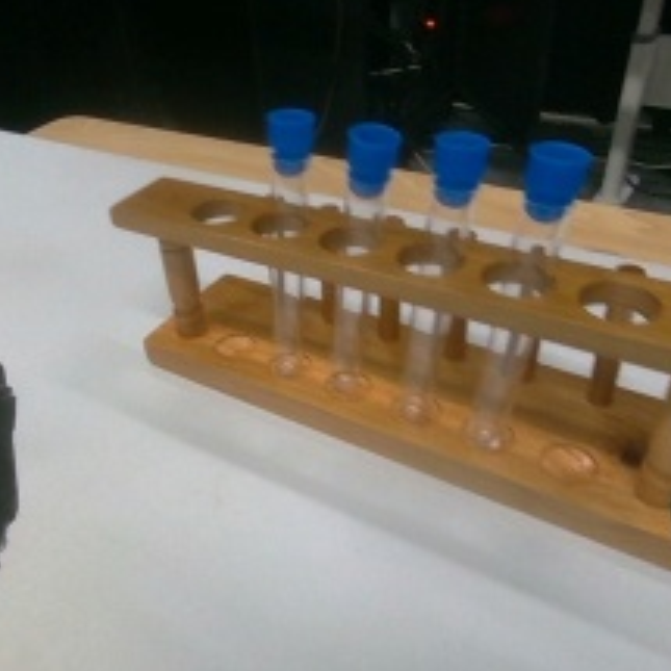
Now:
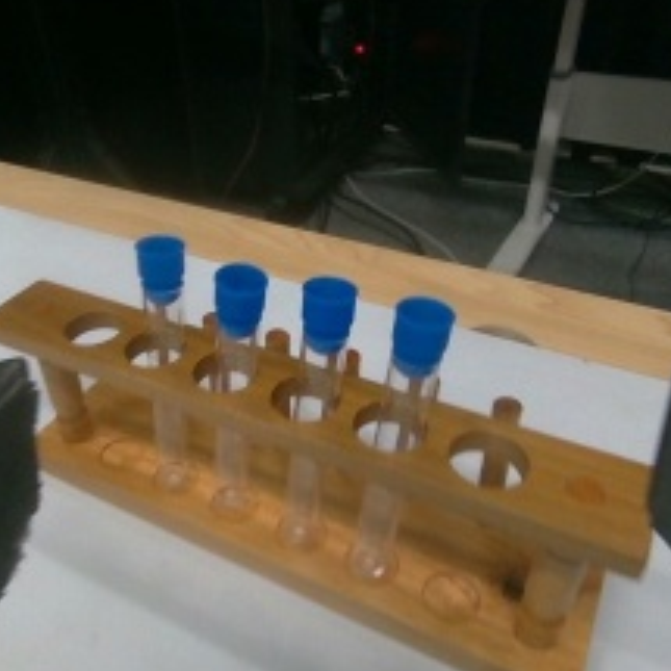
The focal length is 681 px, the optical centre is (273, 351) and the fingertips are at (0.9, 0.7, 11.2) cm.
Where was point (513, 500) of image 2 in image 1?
[647, 332]
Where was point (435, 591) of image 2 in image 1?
[552, 459]
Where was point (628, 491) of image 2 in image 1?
out of view
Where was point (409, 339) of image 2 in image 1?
[543, 177]
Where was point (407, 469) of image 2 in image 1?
[537, 310]
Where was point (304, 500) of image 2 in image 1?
[418, 383]
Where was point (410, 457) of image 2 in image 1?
[540, 300]
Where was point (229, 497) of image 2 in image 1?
[343, 381]
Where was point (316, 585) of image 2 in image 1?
[433, 453]
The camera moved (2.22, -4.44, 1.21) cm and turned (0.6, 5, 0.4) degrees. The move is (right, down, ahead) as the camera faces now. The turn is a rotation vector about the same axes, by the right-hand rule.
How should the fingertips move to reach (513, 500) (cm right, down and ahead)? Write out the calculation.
Match in image 1: (647, 332)
Lens distortion: small
Without the rotation = (647, 332) rotated by (-0.6, -5, -0.4) degrees = (573, 337)
Parallax in y = 337 - 500 = -163 px
Pixels from centre = 337 - 351 = -14 px
Depth = (focal length · move down - pixels from centre · move ahead) / parallax = (681 · (-4.44) - (-14) · 1.21) / (-163) = (-3023.64 - (-16.94)) / (-163) = -3006.7 / (-163) = 18.4 cm
Right of the camera = (x - centre x) · depth / focal length = (513 - 273) · 18.4 / 681 = 6.5 cm
Down from the camera = (y - centre y) · depth / focal length = (500 - 351) · 18.4 / 681 = 4.0 cm
From the fingertips = (right, down, depth) - fingertips = (6.5, 4.0, 18.4) - (0.9, 0.7, 11.2) = (5.6, 3.3, 7.2) cm
Between the fingers? no
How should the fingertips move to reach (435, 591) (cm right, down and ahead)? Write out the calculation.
Match in image 1: (552, 459)
Lens distortion: small
Without the rotation = (552, 459) rotated by (-0.6, -5, -0.4) degrees = (486, 461)
Parallax in y = 461 - 591 = -130 px
Pixels from centre = 461 - 351 = 110 px
Depth = (focal length · move down - pixels from centre · move ahead) / parallax = (681 · (-4.44) - 110 · 1.21) / (-130) = (-3023.64 - 133.1) / (-130) = -3156.74 / (-130) = 24.3 cm
Right of the camera = (x - centre x) · depth / focal length = (435 - 273) · 24.3 / 681 = 5.8 cm
Down from the camera = (y - centre y) · depth / focal length = (591 - 351) · 24.3 / 681 = 8.6 cm
From the fingertips = (right, down, depth) - fingertips = (5.8, 8.6, 24.3) - (0.9, 0.7, 11.2) = (4.9, 7.9, 13.1) cm
Between the fingers? no
